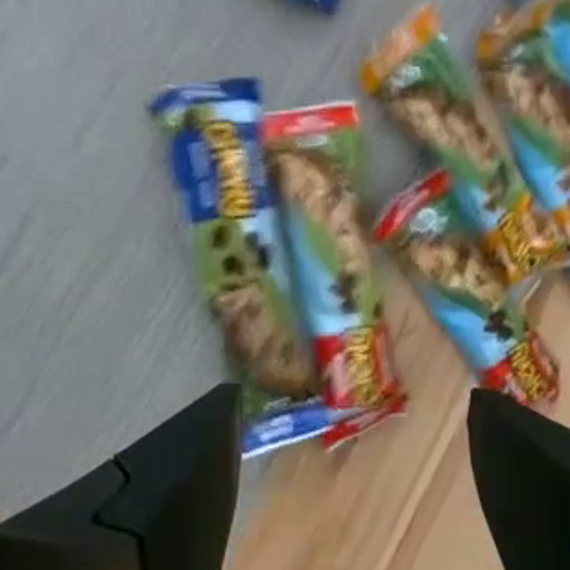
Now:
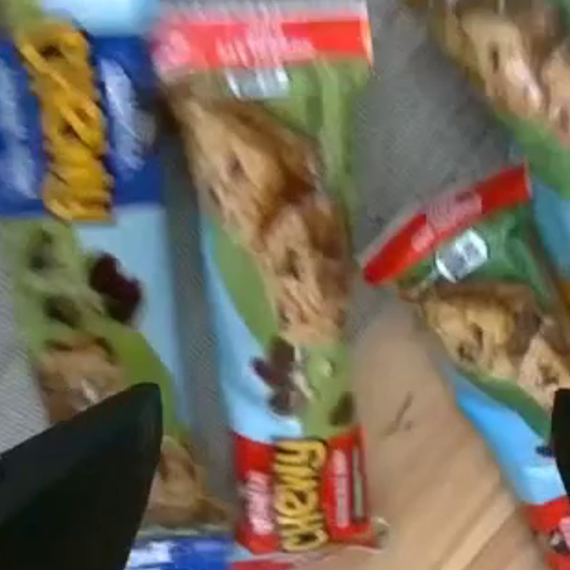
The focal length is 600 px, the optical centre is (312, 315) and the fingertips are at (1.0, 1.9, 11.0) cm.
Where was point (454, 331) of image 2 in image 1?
[426, 261]
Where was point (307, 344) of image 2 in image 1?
[357, 271]
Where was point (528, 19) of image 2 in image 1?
[434, 97]
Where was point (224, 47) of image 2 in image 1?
[296, 124]
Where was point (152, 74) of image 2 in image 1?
[264, 140]
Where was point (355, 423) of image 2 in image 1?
[384, 321]
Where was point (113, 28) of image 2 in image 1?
[244, 120]
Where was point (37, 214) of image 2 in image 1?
[216, 218]
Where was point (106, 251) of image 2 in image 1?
[253, 231]
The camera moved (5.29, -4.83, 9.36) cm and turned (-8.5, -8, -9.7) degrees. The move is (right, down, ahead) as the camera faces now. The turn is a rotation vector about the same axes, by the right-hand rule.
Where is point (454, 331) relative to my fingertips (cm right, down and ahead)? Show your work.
Match in image 1: (426, 261)
Lens distortion: small
Corrected for the turn = (426, 261) rotated by (8.5, 8, 9.7) degrees = (535, 195)
Disparity in y = 195 − 331 = -136 px
Pixels from centre = 195 − 315 = -120 px
Depth = (focal length × move down − pixels from centre × move ahead) / disparity = (600 × (-4.83) − (-120) × 9.36) / (-136) = (-2898 − (-1123.2)) / (-136) = -1774.8 / (-136) = 13.0 cm
Right of the camera = (x − centre x) × depth / focal length = (454 − 312) × 13.0 / 600 = 3.1 cm
Down from the camera = (y − centre y) × depth / focal length = (331 − 315) × 13.0 / 600 = 0.3 cm
Offset = (right, down, depth) − fingertips = (3.1, 0.3, 13.0) − (1.0, 1.9, 11.0) = (2.1, -1.6, 2.0) cm
Between the fingers? no
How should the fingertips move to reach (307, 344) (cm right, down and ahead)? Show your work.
Match in image 1: (357, 271)
Lens distortion: small
Corrected for the turn = (357, 271) rotated by (8.5, 8, 9.7) degrees = (459, 194)
Disparity in x = 459 − 307 = 152 px
Pixels from centre = 459 − 312 = 147 px
Depth = (focal length × move right − pixels from centre × move ahead) / disparity = (600 × 5.29 − 147 × 9.36) / 152 = (3174 − 1375.92) / 152 = 1798.08 / 152 = 11.8 cm
Right of the camera = (x − centre x) × depth / focal length = (307 − 312) × 11.8 / 600 = -0.1 cm
Down from the camera = (y − centre y) × depth / focal length = (344 − 315) × 11.8 / 600 = 0.6 cm
Offset = (right, down, depth) − fingertips = (-0.1, 0.6, 11.8) − (1.0, 1.9, 11.0) = (-1.1, -1.3, 0.8) cm
Between the fingers? maybe
